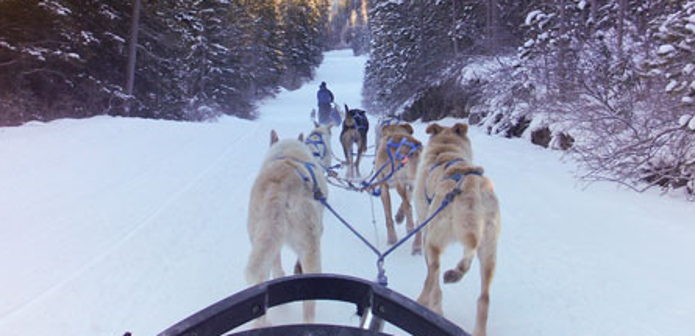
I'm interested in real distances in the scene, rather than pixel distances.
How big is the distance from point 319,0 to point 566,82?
6729 centimetres

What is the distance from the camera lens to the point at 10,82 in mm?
16181

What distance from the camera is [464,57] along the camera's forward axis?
802 inches

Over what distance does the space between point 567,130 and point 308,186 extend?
9.50 meters

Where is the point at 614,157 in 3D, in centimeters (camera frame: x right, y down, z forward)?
(461, -19, 765)

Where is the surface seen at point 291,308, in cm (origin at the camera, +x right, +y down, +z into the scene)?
(-46, 114, 371)

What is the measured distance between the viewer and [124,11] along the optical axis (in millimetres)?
21004

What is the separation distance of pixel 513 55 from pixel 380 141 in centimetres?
1344

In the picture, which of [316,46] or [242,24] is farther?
[316,46]

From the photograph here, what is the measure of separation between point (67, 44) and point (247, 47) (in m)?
20.0

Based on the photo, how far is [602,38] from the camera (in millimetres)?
13763

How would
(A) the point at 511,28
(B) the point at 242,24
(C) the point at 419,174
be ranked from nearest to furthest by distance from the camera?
(C) the point at 419,174 < (A) the point at 511,28 < (B) the point at 242,24

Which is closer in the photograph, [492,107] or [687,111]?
[687,111]

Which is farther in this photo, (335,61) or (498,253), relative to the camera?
(335,61)

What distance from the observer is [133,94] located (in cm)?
2151

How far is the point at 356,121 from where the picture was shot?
9504mm

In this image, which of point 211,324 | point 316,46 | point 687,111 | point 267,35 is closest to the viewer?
point 211,324

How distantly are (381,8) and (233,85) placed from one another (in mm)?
12220

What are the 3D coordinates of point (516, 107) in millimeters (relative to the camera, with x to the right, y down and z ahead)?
(5545, -2007, 14610)

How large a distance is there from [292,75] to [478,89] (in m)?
37.9

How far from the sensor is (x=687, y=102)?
22.3 feet

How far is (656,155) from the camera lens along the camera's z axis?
728cm

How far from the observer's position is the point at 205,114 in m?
27.6
